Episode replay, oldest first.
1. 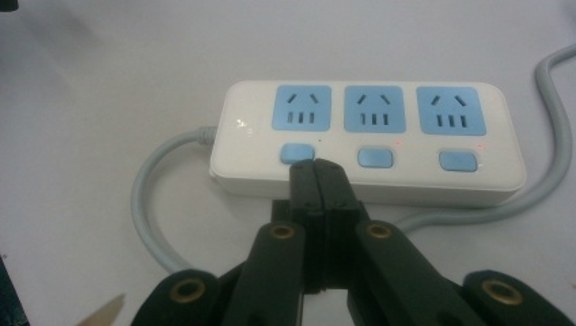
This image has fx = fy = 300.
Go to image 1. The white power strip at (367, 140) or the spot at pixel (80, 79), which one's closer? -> The white power strip at (367, 140).
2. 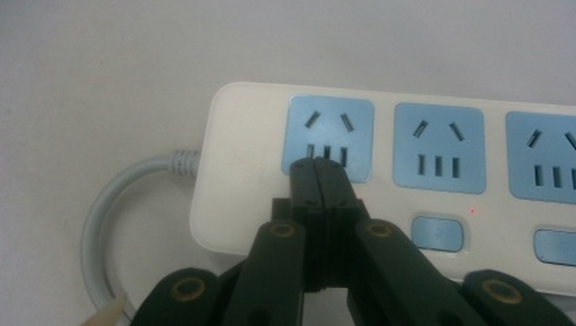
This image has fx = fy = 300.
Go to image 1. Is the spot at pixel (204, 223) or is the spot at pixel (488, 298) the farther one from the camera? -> The spot at pixel (204, 223).
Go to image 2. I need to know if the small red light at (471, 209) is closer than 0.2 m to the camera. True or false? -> True.
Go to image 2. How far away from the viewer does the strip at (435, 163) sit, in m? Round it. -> ~0.11 m.
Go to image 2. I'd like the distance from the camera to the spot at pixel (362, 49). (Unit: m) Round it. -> ~0.16 m.
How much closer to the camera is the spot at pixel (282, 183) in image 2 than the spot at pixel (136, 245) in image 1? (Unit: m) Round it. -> 0.07 m.
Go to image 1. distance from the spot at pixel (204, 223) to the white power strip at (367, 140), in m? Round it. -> ~0.11 m.
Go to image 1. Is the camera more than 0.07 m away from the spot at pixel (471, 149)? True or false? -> True.
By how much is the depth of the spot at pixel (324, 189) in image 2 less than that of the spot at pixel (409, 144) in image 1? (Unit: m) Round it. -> 0.08 m.
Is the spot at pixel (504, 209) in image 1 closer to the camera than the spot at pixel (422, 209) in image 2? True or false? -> False.
